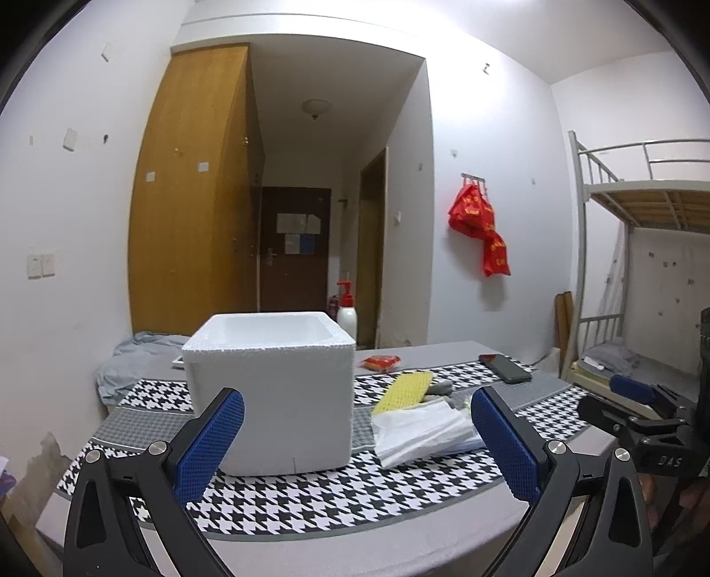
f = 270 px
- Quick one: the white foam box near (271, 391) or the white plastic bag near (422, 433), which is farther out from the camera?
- The white plastic bag
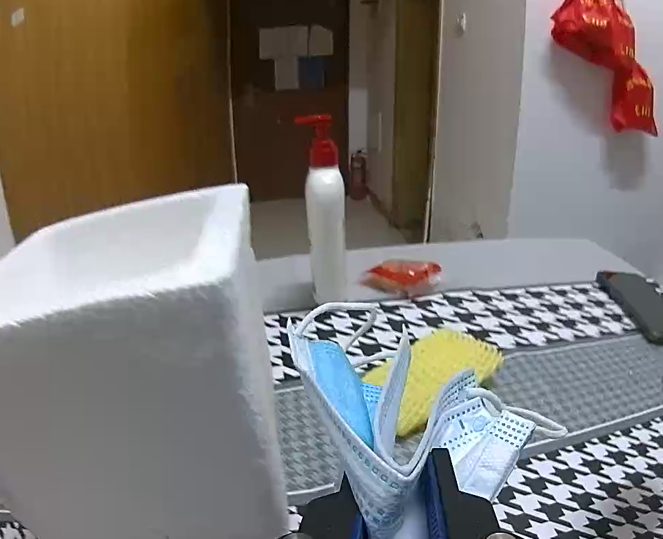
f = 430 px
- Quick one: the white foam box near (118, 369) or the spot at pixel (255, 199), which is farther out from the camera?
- The spot at pixel (255, 199)
